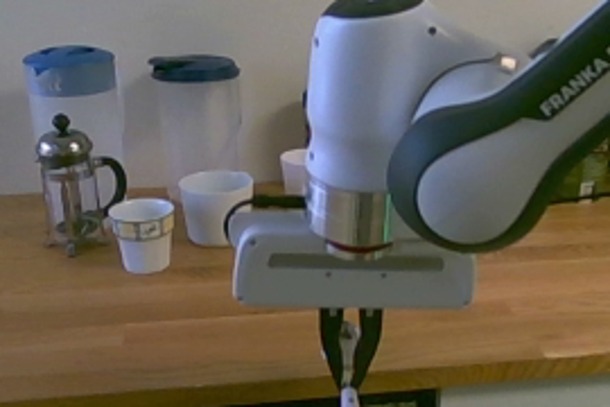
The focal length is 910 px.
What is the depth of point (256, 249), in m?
0.73
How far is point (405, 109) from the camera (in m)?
0.65
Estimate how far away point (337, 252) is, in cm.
74.1
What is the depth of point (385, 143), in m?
0.66
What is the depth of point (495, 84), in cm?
60.5
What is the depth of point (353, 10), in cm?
62.7
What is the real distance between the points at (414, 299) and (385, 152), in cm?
15.2
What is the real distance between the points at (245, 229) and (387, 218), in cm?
12.0
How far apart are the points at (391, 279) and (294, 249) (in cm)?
8.5
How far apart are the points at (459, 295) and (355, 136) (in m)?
0.18
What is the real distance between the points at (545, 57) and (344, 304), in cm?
31.0
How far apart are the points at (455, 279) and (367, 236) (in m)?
0.10
